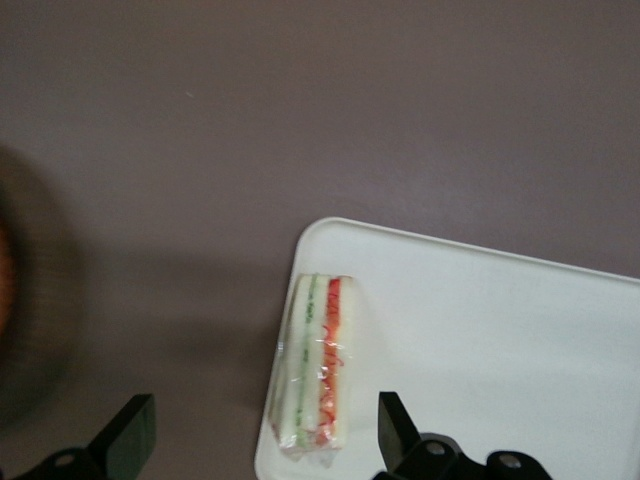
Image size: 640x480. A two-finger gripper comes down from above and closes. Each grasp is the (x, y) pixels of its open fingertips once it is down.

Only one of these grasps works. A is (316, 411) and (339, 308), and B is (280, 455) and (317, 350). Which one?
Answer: B

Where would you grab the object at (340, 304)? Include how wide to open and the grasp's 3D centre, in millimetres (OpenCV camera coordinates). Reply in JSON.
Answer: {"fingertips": [[268, 393], [354, 404]], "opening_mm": 68, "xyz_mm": [-9, 120, 303]}

